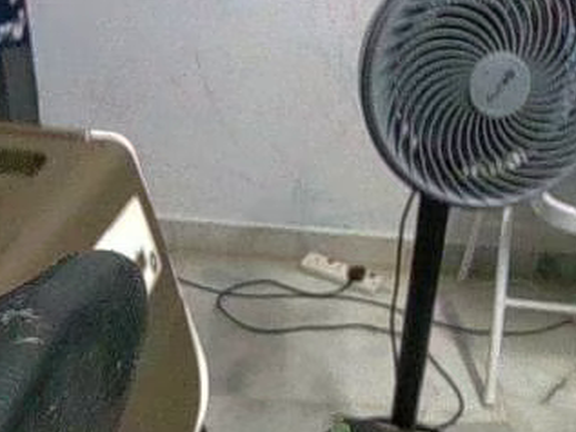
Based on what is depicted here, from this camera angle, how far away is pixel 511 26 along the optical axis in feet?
2.253

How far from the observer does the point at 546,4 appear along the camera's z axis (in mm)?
685

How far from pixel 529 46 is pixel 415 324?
15.61 inches

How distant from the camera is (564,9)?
2.256 ft

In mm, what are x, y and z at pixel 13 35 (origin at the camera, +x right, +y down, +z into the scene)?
(-425, -279, 1187)

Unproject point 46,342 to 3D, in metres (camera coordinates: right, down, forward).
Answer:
(-0.023, 0.012, 0.070)

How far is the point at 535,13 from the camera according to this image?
68.6 centimetres

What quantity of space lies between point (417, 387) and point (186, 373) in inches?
23.04

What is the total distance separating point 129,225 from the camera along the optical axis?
0.412m

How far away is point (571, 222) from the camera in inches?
43.67

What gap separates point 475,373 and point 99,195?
3.509ft

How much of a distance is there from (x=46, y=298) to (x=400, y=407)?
971mm

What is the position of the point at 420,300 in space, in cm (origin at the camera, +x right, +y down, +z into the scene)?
(16.9, 10.8, 93.0)

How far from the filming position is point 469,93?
69.5 cm

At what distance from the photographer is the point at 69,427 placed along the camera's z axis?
0.245 feet

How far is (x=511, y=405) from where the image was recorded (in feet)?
4.096
